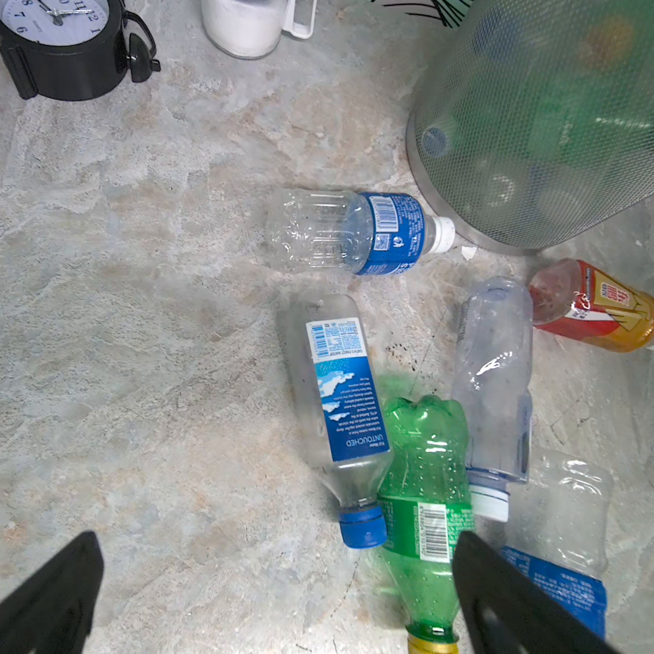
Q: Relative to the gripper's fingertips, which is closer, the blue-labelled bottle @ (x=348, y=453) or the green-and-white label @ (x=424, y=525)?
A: The blue-labelled bottle.
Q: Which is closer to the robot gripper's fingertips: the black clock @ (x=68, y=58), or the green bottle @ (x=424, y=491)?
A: The green bottle.
